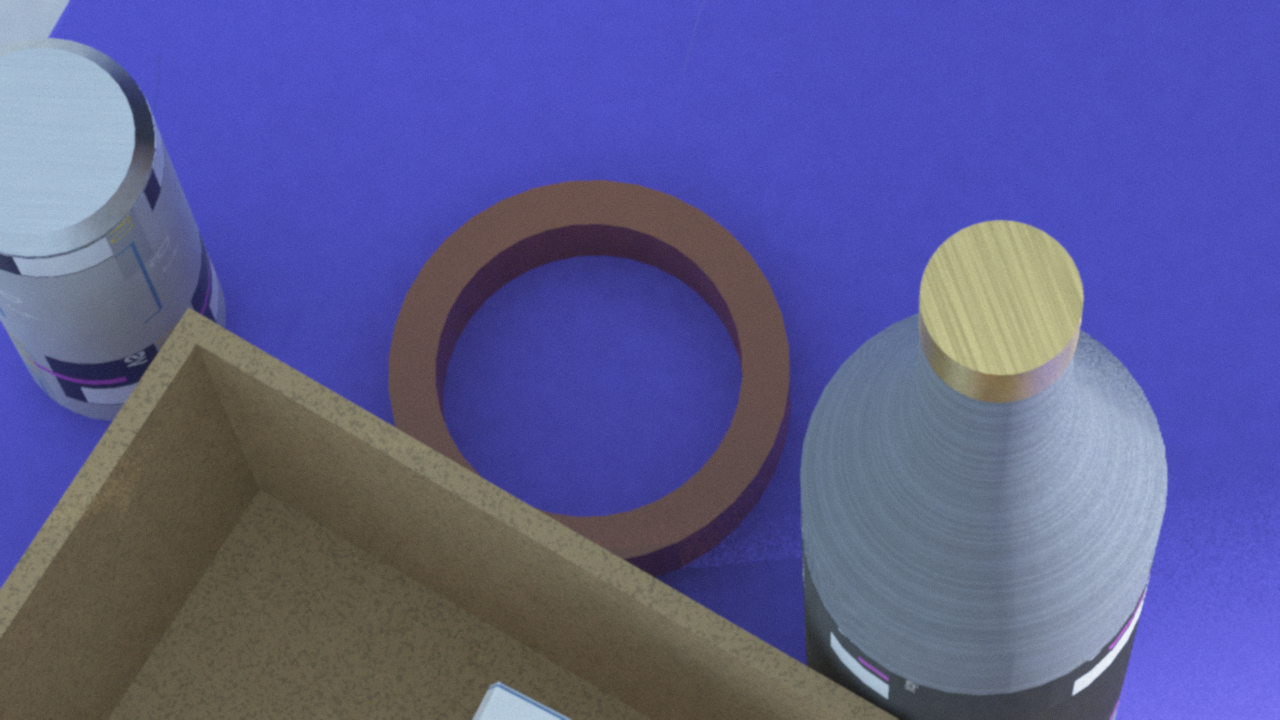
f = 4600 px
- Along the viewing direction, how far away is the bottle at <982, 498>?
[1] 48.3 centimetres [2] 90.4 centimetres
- [2] 90.4 centimetres
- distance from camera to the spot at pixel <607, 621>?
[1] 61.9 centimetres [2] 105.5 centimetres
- [2] 105.5 centimetres
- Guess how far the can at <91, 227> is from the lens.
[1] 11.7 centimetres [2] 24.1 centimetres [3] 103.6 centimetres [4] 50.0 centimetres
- [3] 103.6 centimetres
